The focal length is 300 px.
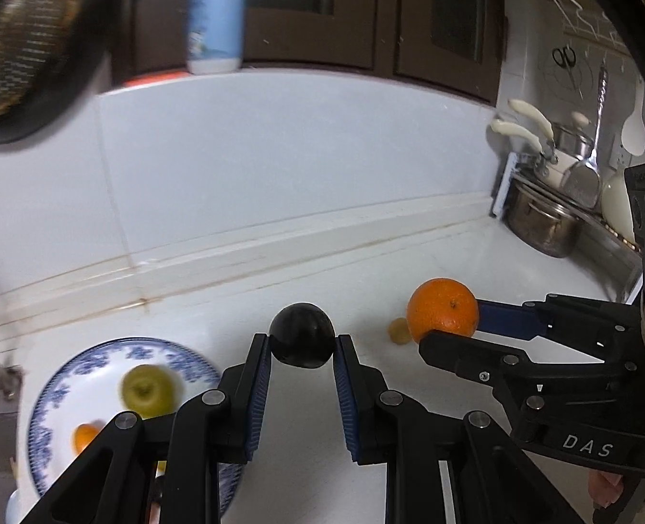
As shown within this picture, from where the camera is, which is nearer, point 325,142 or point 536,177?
point 325,142

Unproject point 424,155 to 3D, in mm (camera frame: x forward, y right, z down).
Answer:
(442, 169, -175)

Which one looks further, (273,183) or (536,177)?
(536,177)

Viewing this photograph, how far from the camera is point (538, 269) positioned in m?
0.464

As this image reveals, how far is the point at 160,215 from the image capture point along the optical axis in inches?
11.45

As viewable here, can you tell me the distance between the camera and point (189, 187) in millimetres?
293

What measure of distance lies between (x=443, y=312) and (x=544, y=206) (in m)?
0.531

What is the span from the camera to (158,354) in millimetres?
249

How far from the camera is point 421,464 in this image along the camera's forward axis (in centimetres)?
5.4

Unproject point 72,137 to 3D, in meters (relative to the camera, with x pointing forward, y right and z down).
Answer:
(0.191, -0.241, -0.125)

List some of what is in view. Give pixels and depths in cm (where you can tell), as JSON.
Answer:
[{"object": "small orange fruit", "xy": [85, 437]}, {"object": "steel pot", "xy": [543, 222], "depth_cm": 49.1}, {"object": "blue-and-white plate", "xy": [65, 373], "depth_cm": 19.9}, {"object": "white-and-blue bottle", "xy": [216, 15]}, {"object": "black pan", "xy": [12, 39]}, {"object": "green apple", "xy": [147, 390], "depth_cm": 18.4}]

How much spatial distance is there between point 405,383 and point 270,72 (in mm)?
354

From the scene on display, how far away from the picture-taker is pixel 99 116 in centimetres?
19.8

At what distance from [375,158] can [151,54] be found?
32.9 cm

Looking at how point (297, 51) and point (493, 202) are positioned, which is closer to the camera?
point (297, 51)

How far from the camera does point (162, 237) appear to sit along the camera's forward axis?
1.003ft

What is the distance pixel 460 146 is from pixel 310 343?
0.508 m

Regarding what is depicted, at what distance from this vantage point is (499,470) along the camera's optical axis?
5.1 centimetres
